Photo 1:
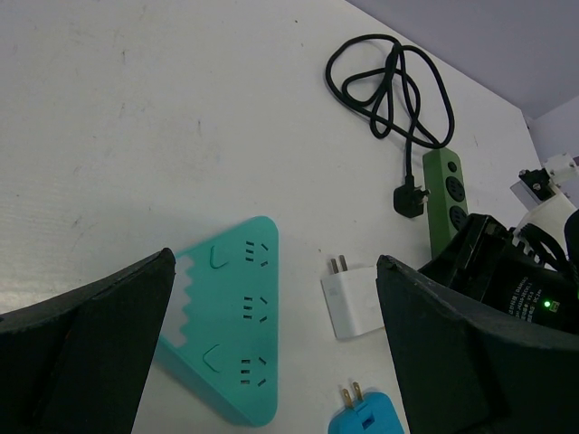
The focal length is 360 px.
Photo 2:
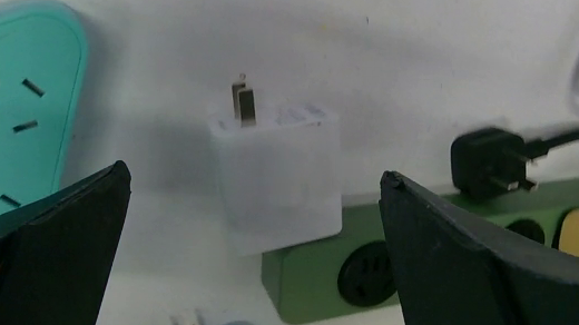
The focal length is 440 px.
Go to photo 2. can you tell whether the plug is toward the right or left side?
Right.
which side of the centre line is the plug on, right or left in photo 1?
Right.
